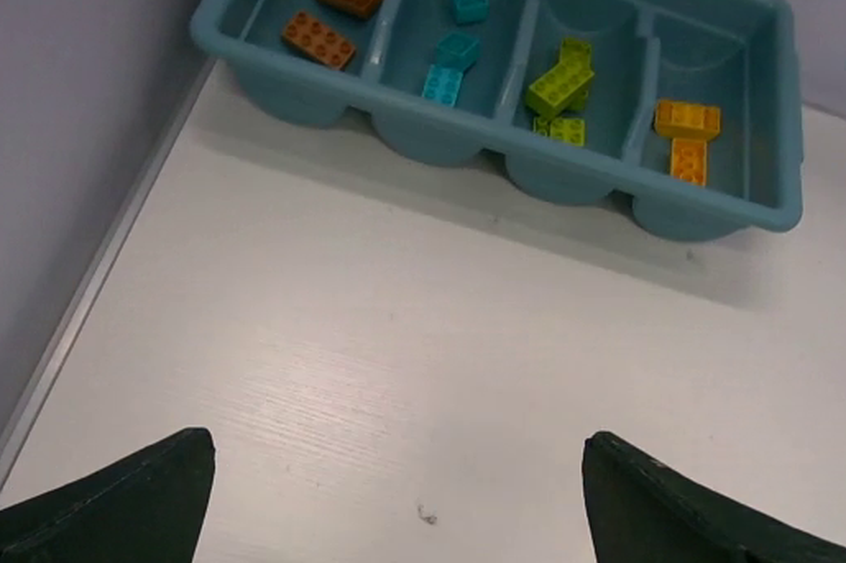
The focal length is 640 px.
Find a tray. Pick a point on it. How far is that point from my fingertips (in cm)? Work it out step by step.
Where the fingertips would meet: at (393, 443), depth ~ 14.9 cm
Tray: at (786, 114), depth ~ 56.2 cm
Forward = object depth - fingertip depth = 56.2 - 14.9 = 41.3 cm
Right of the fingertips ~ 33.2 cm
Down from the fingertips ~ -24.3 cm
Straight-line distance = sqrt(forward**2 + right**2 + down**2) = sqrt(41.3**2 + 33.2**2 + (-24.3)**2) = 58.3 cm
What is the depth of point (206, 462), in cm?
14.6
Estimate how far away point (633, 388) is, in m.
0.534
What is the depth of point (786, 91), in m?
0.574
